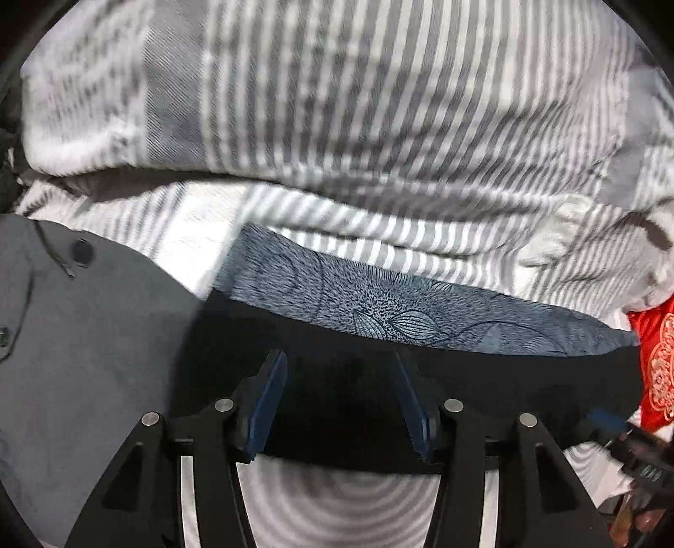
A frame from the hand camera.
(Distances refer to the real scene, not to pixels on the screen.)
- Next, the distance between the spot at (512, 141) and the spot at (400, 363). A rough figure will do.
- 189 millimetres
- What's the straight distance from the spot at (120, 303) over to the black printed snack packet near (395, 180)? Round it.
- This image doesn't seem to have a black printed snack packet in it.
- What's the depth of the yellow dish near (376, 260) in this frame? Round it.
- This photo doesn't show any yellow dish.
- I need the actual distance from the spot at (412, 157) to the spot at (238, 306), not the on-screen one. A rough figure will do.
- 165 millimetres
